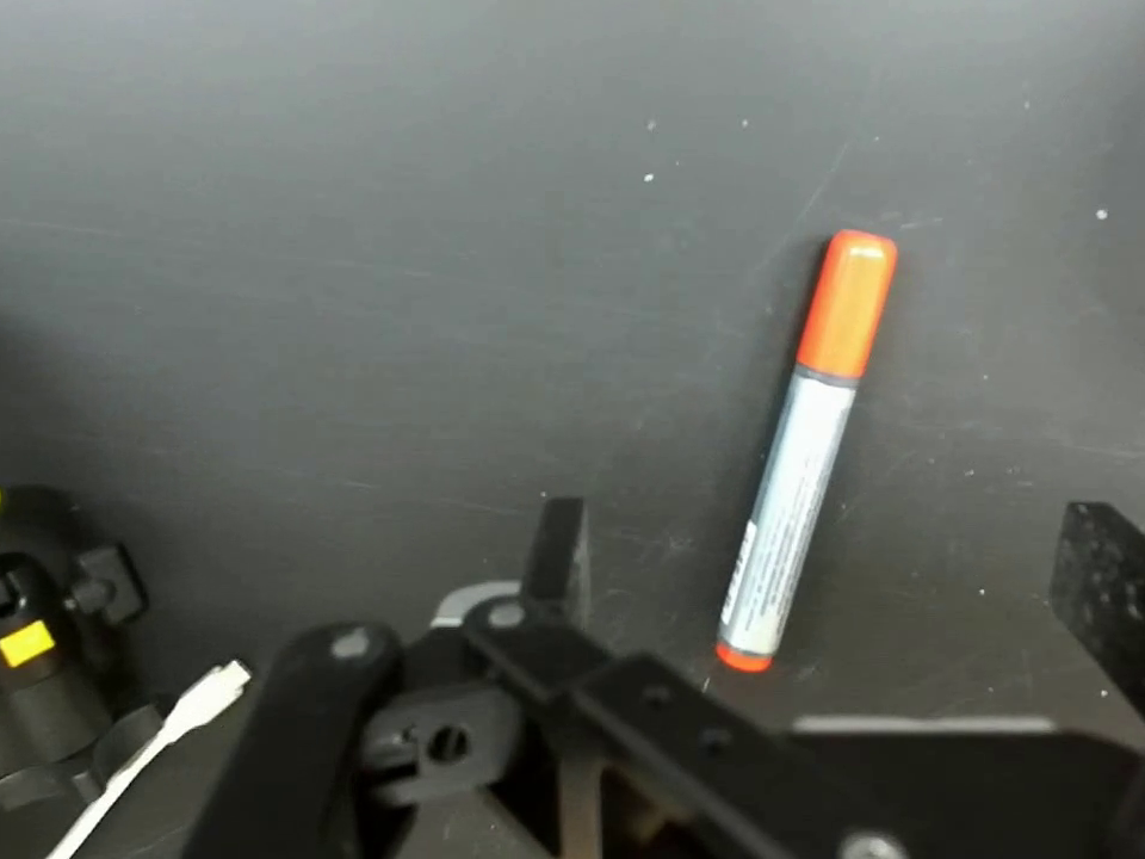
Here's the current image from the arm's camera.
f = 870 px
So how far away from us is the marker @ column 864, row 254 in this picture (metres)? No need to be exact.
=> about 0.22 metres
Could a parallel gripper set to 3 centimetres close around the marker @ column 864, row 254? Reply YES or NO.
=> YES
